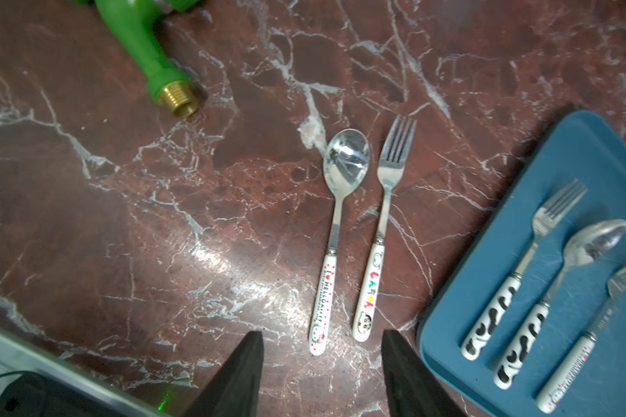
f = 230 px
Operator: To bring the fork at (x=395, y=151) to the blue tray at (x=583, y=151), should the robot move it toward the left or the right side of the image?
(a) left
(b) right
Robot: b
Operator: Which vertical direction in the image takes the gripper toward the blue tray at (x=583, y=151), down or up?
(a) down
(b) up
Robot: b
